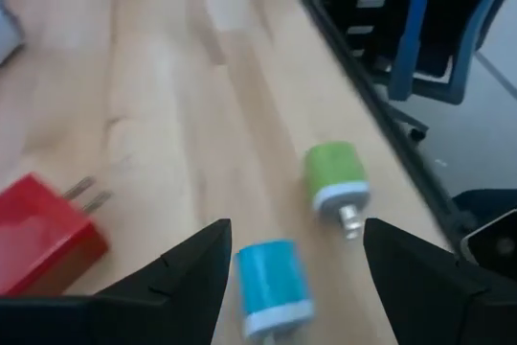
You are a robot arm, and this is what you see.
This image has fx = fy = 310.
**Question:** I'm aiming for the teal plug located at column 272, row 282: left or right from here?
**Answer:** My answer: left.

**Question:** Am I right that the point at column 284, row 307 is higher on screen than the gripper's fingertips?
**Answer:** No.

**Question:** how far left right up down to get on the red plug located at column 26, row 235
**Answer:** 4.4in to the left and 0.4in down to line up with the red plug located at column 26, row 235.

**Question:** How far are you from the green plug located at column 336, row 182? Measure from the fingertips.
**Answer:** Roughly 2.3in.

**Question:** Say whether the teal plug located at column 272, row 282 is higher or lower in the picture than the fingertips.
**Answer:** The teal plug located at column 272, row 282 is lower in the picture.

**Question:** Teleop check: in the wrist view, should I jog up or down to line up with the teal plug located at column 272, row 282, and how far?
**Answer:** About 1.2in down.

